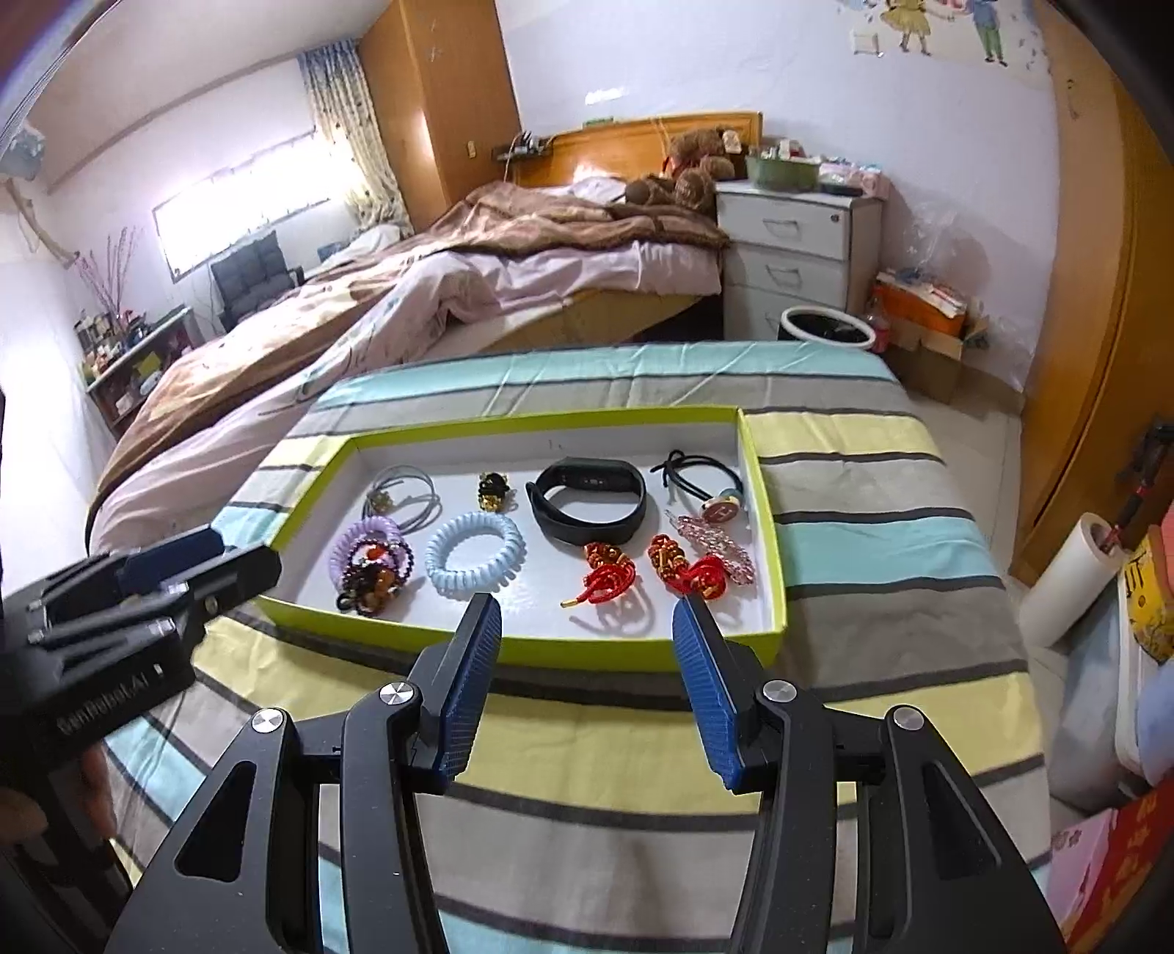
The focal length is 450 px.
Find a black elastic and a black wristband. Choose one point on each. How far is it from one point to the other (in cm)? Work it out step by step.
Black elastic: at (670, 472), depth: about 26.0 cm
Black wristband: at (572, 472), depth: about 25.9 cm
Gap across the image: about 5.7 cm
Depth gap = 26.0 - 25.9 = 0.1 cm
Total distance = sqrt(gap across the image^2 + depth gap^2) = sqrt(5.7^2 + 0.1^2) = 5.7 cm
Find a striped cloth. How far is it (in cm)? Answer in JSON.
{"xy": [588, 826], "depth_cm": 13.5}
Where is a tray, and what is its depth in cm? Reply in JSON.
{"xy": [417, 607], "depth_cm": 22.0}
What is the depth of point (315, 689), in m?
0.191
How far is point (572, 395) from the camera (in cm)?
35.5
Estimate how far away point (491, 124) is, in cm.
181.0
